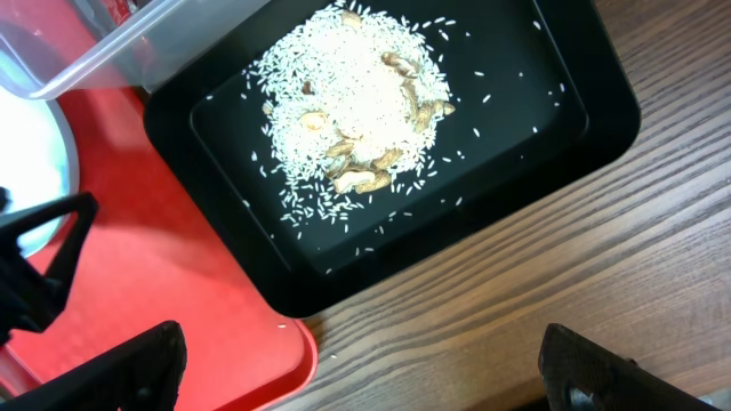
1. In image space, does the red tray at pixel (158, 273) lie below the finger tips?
No.
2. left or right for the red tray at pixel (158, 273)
Left.
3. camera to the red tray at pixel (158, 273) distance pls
Approximately 31.9 centimeters.
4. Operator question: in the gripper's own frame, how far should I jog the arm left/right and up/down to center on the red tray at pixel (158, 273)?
Left 17.8 centimeters, then down 11.5 centimeters.
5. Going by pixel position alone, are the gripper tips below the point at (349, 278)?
Yes.
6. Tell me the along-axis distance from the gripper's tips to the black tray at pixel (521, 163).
Approximately 18.0 centimeters.
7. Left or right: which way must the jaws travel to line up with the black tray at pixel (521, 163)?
Right.
